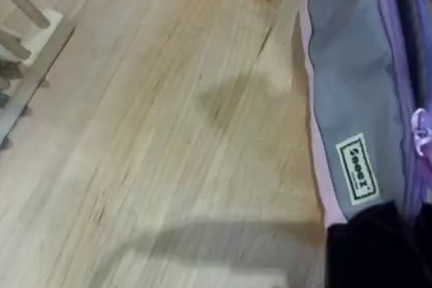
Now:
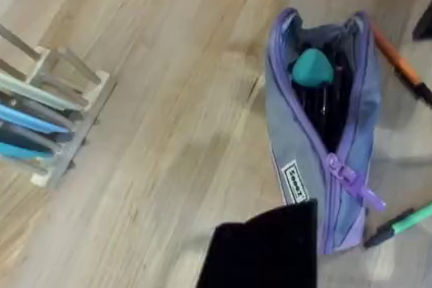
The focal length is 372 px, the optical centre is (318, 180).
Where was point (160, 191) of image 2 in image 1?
[138, 181]
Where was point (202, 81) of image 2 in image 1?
[195, 30]
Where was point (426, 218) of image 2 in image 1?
out of view
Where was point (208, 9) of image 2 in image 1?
out of view
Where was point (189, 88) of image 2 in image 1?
[177, 39]
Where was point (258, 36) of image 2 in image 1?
out of view
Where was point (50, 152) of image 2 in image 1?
out of view
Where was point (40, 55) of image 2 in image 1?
out of view
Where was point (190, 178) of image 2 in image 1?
[180, 162]
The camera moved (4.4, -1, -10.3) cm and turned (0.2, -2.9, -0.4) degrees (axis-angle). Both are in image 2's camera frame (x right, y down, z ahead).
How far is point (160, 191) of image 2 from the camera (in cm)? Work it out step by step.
Match in image 1: (138, 181)
Lens distortion: small
With the camera's turn undone = (138, 181) rotated by (-0.2, 2.9, 0.4) degrees = (161, 181)
Shift in y = 181 - 191 = -10 px
Pixels from centre = 181 - 180 = 1 px
Depth = (focal length × move down - pixels from centre × move ahead) / shift = (372 × (-1) - 1 × (-10.3)) / (-10) = (-372 - (-10.3)) / (-10) = -361.7 / (-10) = 36.2 cm
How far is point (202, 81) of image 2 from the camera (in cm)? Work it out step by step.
Match in image 1: (195, 30)
Lens distortion: small
With the camera's turn undone = (195, 30) rotated by (-0.2, 2.9, 0.4) degrees = (217, 33)
Shift in y = 33 - 81 = -48 px
Pixels from centre = 33 - 180 = -147 px
Depth = (focal length × move down - pixels from centre × move ahead) / shift = (372 × (-1) - (-147) × (-10.3)) / (-48) = (-372 - 1514.1) / (-48) = -1886.1 / (-48) = 39.3 cm
